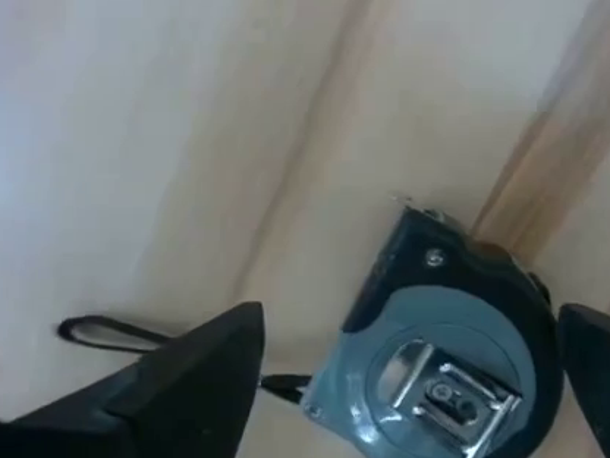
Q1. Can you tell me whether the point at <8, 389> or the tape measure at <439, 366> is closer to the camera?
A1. the tape measure at <439, 366>

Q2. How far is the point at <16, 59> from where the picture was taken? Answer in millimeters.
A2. approx. 155 mm

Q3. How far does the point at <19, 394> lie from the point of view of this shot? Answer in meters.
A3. approx. 0.182 m

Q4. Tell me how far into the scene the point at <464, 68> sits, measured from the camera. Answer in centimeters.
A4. approx. 12.3 cm

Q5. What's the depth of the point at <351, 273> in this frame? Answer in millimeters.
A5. approx. 142 mm

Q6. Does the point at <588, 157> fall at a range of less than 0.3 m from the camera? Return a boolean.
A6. true

